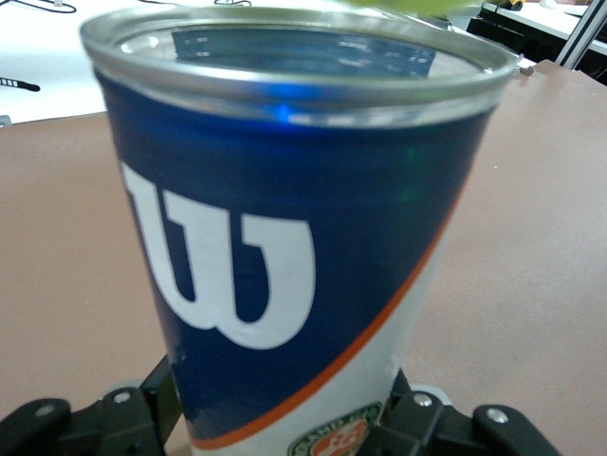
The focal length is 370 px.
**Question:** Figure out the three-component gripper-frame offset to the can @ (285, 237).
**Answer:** 1 cm right, 7 cm up, 9 cm back

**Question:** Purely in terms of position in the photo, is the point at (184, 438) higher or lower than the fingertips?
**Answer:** lower

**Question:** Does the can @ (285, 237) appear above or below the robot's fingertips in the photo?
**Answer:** above

